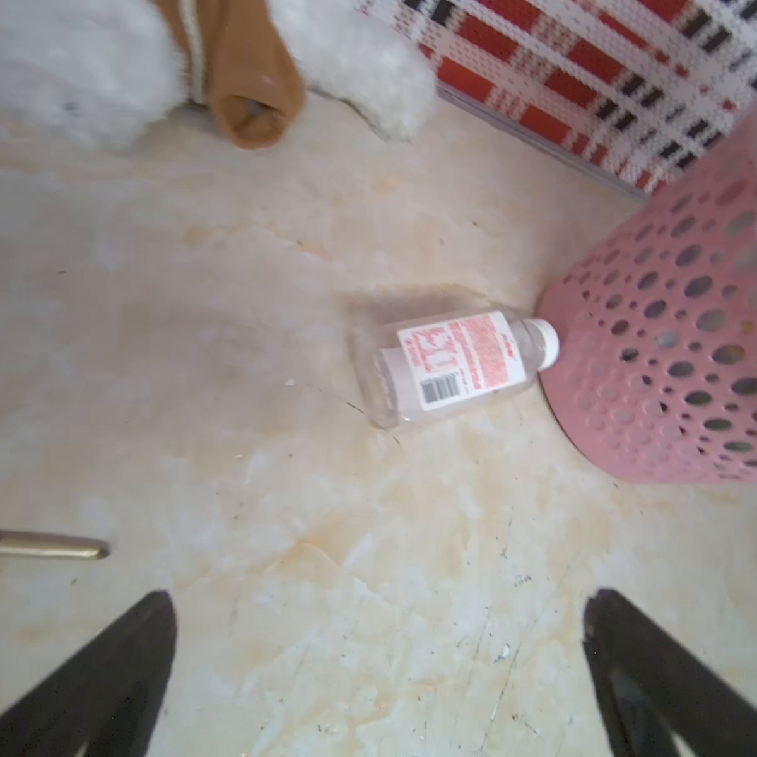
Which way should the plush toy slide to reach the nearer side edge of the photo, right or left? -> left
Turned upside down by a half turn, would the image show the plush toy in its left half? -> no
